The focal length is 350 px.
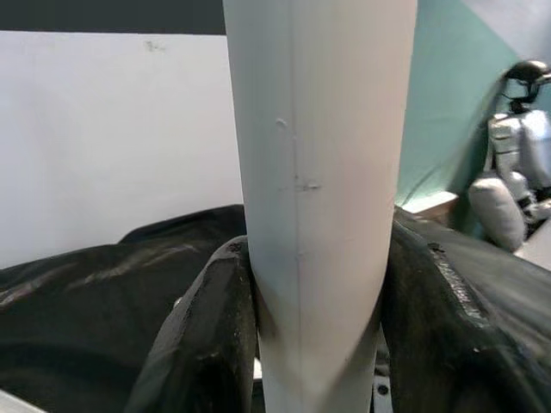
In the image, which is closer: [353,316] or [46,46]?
[353,316]

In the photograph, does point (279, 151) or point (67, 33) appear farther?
point (67, 33)

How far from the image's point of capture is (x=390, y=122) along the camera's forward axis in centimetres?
6.3

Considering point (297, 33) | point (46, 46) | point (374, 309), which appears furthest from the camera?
point (46, 46)

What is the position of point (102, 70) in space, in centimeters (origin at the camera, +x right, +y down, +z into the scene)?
(-23.5, -18.5, 45.9)

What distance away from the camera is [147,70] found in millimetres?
492

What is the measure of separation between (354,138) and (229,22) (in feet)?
0.099

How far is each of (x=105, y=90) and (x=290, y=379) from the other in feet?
1.628

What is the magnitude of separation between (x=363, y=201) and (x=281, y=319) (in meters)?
0.032

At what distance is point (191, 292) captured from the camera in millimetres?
69

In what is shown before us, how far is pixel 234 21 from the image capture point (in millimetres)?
61

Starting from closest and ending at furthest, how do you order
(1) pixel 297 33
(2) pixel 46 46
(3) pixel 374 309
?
1. (1) pixel 297 33
2. (3) pixel 374 309
3. (2) pixel 46 46

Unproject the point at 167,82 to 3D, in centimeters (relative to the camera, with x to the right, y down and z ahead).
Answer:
(-16.5, -18.8, 51.2)

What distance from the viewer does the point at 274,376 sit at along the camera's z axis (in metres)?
0.086

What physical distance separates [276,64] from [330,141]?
16mm

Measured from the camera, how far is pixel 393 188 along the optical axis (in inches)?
2.79

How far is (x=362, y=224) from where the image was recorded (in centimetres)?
6.8

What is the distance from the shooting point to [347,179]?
6.4 centimetres

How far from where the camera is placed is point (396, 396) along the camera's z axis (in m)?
0.072

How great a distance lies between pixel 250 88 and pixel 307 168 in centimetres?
1.8

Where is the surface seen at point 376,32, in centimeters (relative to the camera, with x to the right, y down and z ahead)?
(1.6, -2.9, 5.7)

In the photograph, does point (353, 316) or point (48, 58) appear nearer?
point (353, 316)
